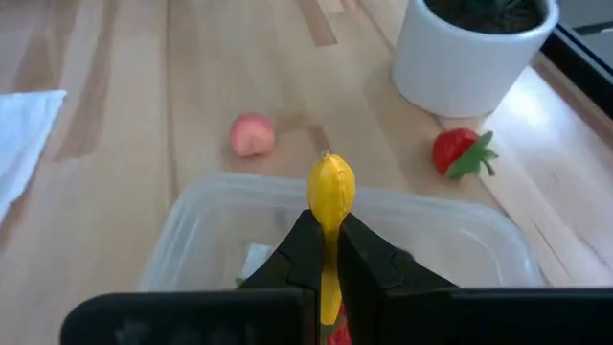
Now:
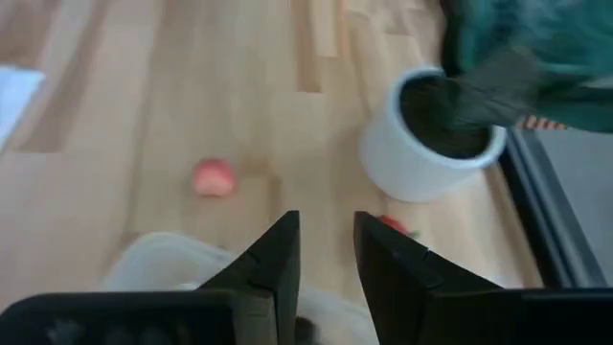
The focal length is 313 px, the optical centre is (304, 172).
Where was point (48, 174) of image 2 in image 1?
[86, 174]
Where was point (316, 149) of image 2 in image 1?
[349, 91]
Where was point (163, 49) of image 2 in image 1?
[172, 44]
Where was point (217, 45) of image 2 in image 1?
[223, 29]
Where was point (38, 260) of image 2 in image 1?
[92, 254]
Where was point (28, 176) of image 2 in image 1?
[67, 180]
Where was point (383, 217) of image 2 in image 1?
[444, 132]
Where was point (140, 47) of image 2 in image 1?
[150, 48]
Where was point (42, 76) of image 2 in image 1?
[64, 93]
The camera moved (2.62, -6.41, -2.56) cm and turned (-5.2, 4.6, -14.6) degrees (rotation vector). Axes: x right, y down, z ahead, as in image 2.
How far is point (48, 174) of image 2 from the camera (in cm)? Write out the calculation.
In image 1: (86, 174)
Lens distortion: small
Without the rotation = (86, 174) rotated by (5.2, -4.6, 14.6) degrees = (55, 82)
Shift in y = 82 - 174 = -92 px
Pixels from centre = 82 - 172 = -90 px
Depth = (focal length × move down - pixels from centre × move ahead) / shift = (313 × (-6.41) - (-90) × (-2.56)) / (-92) = (-2006.33 - 230.4) / (-92) = -2236.73 / (-92) = 24.3 cm
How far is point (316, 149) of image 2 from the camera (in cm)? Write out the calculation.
In image 1: (349, 91)
Lens distortion: small
Without the rotation = (349, 91) rotated by (5.2, -4.6, 14.6) degrees = (348, 72)
Shift in y = 72 - 149 = -77 px
Pixels from centre = 72 - 172 = -100 px
Depth = (focal length × move down - pixels from centre × move ahead) / shift = (313 × (-6.41) - (-100) × (-2.56)) / (-77) = (-2006.33 - 256) / (-77) = -2262.33 / (-77) = 29.4 cm
